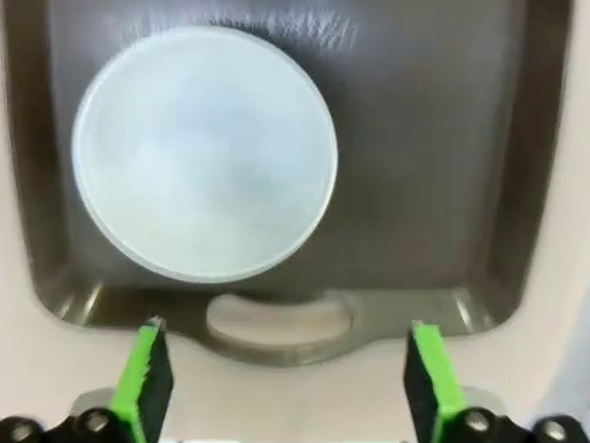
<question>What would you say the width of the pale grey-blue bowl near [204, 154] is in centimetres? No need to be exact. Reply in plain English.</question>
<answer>About 12 cm across.</answer>
